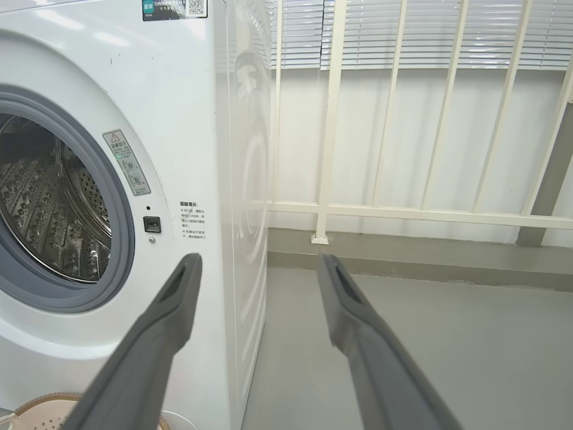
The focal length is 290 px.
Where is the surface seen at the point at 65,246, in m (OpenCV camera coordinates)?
(-0.575, 0.081, 0.688)

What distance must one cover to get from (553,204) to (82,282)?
70.96 inches

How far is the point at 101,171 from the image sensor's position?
1.188 ft

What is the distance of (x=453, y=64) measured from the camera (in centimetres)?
116.5

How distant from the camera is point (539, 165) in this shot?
1307 millimetres

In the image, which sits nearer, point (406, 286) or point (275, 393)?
point (275, 393)

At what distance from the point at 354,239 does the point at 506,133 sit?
0.770m

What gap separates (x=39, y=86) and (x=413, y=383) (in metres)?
0.476

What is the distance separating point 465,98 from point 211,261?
1.366 m

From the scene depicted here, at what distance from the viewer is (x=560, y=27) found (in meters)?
1.153

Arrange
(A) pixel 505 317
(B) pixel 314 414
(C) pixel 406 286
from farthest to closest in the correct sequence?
(C) pixel 406 286, (A) pixel 505 317, (B) pixel 314 414

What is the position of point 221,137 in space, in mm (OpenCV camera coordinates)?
(-77, -90, 343)

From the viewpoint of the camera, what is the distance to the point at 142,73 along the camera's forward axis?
31.0cm

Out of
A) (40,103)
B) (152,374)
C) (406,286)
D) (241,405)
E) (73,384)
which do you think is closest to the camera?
(152,374)

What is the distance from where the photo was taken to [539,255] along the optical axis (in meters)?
1.396

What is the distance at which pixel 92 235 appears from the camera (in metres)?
0.767

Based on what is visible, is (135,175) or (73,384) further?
(73,384)

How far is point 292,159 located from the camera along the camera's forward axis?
56.66 inches

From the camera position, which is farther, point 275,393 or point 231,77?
point 275,393

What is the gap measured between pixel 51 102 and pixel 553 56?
1.589 meters

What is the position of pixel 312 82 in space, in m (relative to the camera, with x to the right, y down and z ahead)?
(0.106, -0.575, 1.344)

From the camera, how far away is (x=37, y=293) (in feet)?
1.463

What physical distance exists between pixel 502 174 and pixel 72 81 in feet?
5.311
